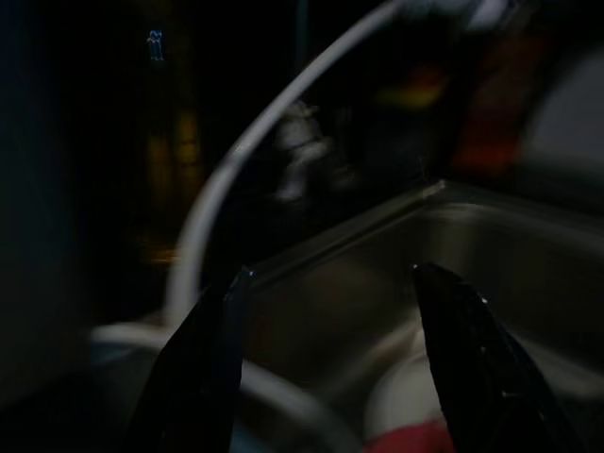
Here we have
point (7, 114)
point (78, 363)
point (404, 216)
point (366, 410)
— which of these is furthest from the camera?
point (404, 216)

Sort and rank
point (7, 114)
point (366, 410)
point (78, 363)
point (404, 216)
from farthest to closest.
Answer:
point (404, 216)
point (366, 410)
point (78, 363)
point (7, 114)

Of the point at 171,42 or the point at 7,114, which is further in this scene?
the point at 171,42

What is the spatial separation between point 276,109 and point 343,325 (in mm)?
279

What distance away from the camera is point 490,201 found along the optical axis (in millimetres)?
548

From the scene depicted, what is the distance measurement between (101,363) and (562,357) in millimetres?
547

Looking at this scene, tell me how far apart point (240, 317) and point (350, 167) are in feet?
1.52

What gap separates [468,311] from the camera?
0.266ft

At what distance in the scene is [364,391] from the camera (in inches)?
18.01

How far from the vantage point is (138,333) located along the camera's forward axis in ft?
0.84

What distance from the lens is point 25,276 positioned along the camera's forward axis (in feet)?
0.59

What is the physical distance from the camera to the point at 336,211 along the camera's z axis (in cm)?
45.2

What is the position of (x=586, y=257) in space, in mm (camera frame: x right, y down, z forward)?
(346, 42, 474)

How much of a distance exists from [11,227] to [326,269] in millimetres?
286

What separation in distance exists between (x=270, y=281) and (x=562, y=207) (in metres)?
0.41

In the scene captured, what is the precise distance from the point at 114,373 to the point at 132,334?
0.03m

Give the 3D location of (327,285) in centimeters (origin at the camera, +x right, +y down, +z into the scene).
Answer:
(2.3, 6.7, 41.5)

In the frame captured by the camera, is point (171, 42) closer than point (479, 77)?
Yes

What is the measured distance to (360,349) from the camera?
492 millimetres

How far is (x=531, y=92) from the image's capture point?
56.1 cm

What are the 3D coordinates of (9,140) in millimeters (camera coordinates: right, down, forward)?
(-122, -34, 158)

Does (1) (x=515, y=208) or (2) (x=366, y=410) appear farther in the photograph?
(1) (x=515, y=208)

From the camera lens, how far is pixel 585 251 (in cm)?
47.4
